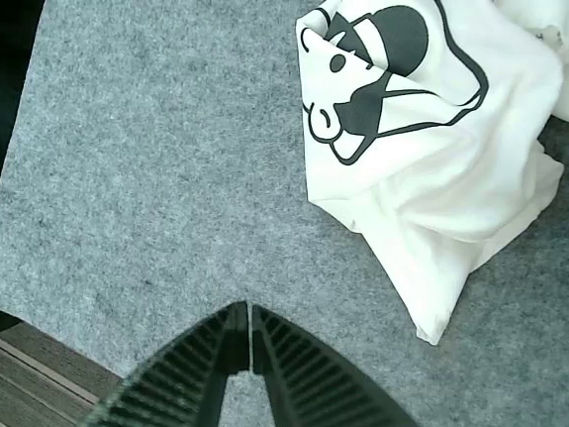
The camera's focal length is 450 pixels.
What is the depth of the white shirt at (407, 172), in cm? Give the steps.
True span ~ 13.3 cm
Endpoints: (306, 172), (562, 172)
Span in pixels = 562 - 306 = 256 px
Distance from the camera = focal length * true span / span in pixels = 450 * 13.3 / 256 = 23.4 cm
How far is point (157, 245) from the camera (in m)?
0.327
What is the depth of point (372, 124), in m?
0.224
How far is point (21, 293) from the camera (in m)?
0.372
